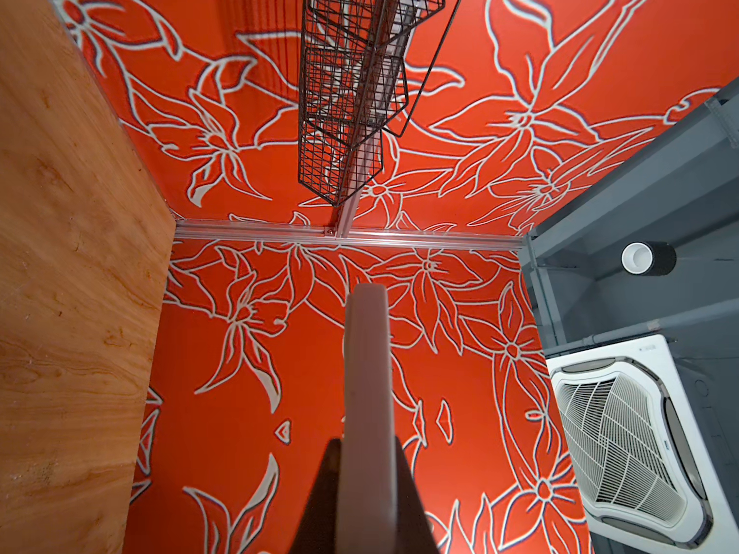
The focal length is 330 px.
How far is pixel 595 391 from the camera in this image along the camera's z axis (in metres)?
2.02

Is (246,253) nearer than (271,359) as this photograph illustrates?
No

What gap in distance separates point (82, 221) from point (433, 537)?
51.0cm

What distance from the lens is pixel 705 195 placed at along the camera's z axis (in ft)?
7.21

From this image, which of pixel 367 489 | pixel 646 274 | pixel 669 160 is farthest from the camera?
pixel 669 160

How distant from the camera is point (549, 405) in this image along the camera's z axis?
85.4 centimetres

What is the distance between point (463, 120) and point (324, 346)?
0.53m

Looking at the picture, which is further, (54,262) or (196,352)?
(196,352)

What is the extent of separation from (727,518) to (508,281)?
1523mm

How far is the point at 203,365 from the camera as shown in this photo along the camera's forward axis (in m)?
0.71

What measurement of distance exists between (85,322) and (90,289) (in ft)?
0.13

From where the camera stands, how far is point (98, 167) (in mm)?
419

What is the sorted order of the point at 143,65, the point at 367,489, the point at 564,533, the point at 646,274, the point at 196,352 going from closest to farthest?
1. the point at 367,489
2. the point at 143,65
3. the point at 196,352
4. the point at 564,533
5. the point at 646,274

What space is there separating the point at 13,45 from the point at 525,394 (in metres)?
1.04

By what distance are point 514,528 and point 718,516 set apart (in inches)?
57.25

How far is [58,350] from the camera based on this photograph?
36.0cm

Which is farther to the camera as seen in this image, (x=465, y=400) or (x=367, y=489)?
(x=465, y=400)

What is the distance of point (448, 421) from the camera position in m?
0.78

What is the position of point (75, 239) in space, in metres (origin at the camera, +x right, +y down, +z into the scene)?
(-0.358, -0.043, 0.381)

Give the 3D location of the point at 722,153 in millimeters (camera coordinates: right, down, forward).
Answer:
(1926, -634, 1849)

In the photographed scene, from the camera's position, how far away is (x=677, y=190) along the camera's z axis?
2156mm

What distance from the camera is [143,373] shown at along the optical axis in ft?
1.89

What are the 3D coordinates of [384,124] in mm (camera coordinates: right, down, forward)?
(22, -224, 507)
